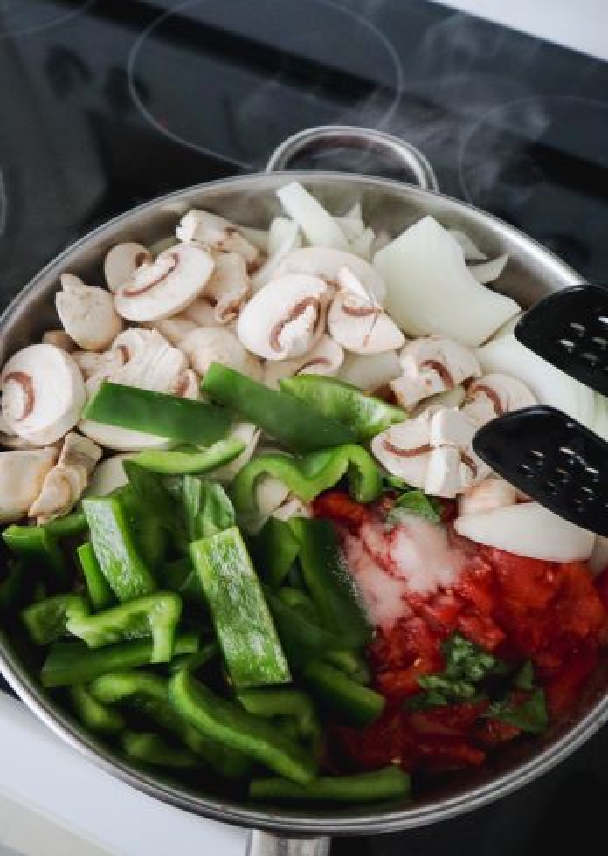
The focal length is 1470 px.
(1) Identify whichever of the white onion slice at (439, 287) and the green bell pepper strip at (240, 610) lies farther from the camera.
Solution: The white onion slice
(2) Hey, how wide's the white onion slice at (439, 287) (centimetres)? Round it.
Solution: Approximately 4 cm
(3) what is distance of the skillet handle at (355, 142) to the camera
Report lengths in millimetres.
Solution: Approximately 765 mm
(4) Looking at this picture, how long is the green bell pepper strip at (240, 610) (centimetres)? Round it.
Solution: Approximately 6 cm
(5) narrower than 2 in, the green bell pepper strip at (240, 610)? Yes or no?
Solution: Yes
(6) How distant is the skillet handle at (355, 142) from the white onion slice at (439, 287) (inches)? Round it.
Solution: Approximately 5 in
